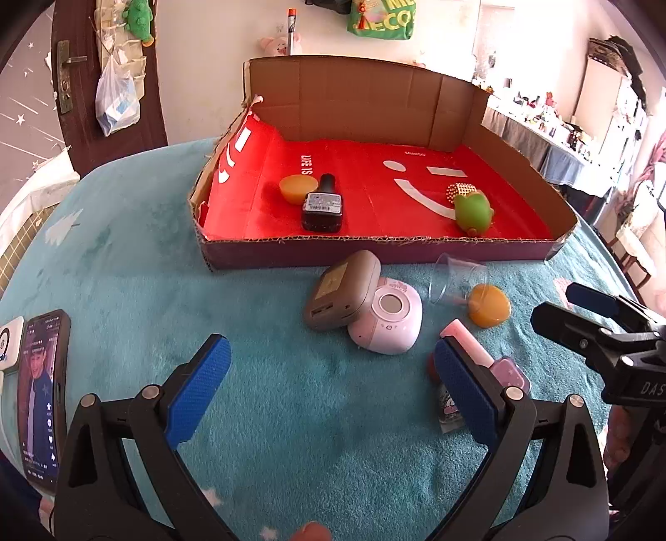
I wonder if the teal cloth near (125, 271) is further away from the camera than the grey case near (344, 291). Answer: Yes
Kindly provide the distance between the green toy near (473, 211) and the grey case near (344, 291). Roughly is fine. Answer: I get 169 millimetres.
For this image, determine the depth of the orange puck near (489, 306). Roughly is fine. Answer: About 162 millimetres from the camera.
